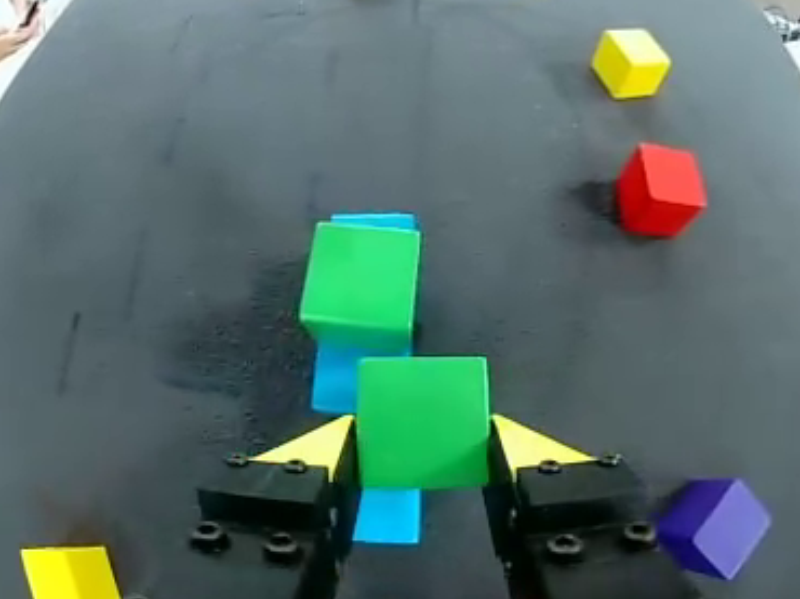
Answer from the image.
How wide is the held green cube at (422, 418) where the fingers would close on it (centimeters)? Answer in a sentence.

The estimated width of the held green cube at (422, 418) is 3.2 centimeters.

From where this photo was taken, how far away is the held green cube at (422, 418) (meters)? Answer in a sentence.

From where the picture was taken, the held green cube at (422, 418) is about 0.100 meters away.

